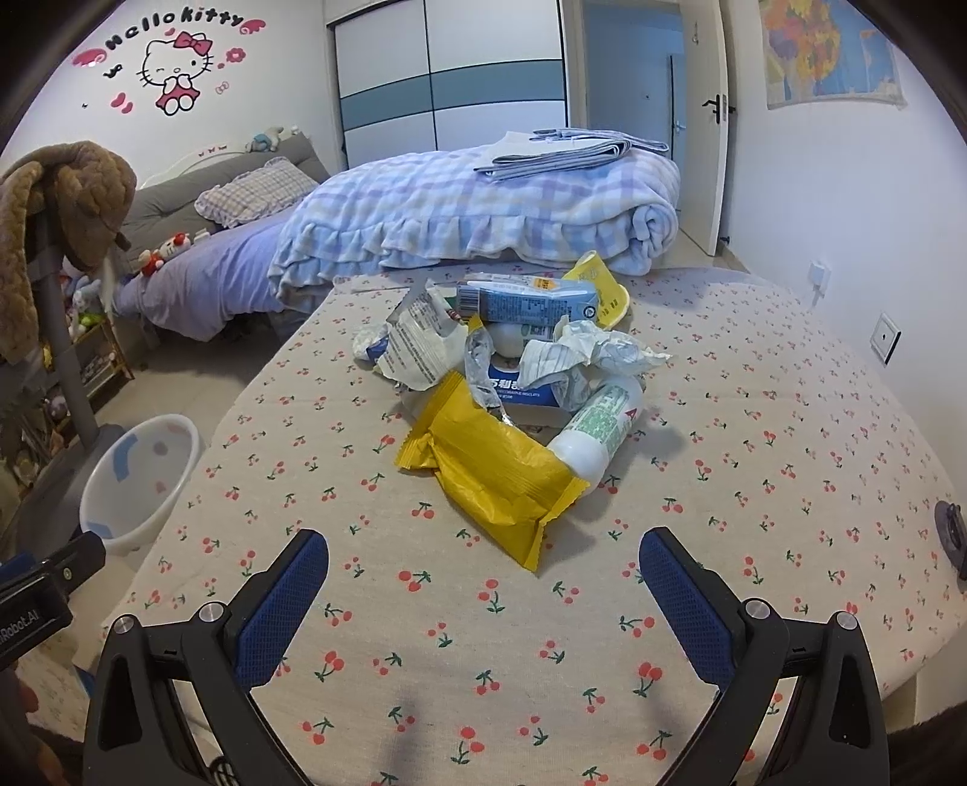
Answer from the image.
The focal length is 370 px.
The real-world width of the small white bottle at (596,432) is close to 3.2 cm.
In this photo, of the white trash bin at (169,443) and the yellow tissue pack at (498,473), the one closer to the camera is the yellow tissue pack.
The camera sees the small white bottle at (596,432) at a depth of 20.7 cm.
